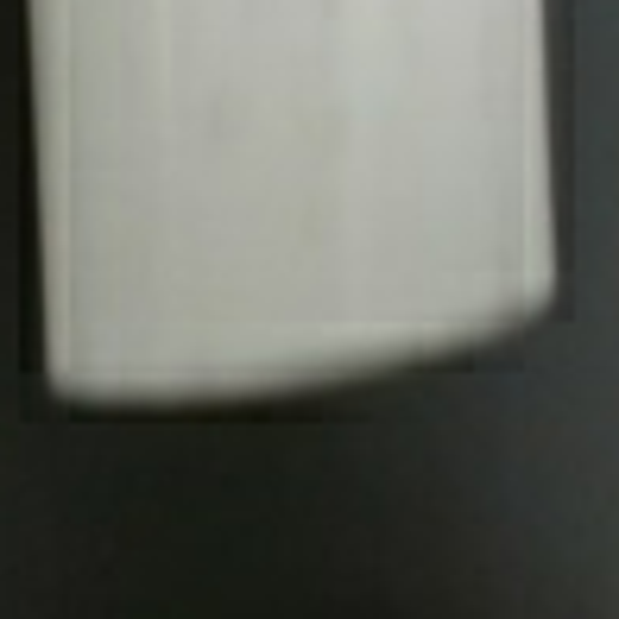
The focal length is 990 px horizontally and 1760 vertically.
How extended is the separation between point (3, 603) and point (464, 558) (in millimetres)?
54

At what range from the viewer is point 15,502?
0.11 m

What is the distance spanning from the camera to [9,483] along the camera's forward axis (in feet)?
0.37

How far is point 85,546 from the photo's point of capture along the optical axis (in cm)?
11.4

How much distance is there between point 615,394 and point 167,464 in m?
0.05

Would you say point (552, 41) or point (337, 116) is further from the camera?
point (552, 41)

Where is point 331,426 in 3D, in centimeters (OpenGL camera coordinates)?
(0.3, -0.8, -11.6)

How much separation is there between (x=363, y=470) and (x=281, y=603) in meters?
0.01

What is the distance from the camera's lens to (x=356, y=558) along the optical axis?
119 millimetres

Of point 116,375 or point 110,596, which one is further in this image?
point 110,596

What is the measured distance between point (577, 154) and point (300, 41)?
0.06 meters

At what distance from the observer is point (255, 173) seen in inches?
2.55

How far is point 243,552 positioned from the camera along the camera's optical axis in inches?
4.60

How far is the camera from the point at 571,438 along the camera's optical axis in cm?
12.0

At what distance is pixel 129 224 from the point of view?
6.8 cm

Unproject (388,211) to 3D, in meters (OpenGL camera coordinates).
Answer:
(0.005, 0.004, -0.066)

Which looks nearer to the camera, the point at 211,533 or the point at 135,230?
the point at 135,230

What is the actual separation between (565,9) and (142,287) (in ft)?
0.20

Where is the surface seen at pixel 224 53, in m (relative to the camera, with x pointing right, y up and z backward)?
(-0.006, 0.009, -0.064)

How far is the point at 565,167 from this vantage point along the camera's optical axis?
11.5 centimetres
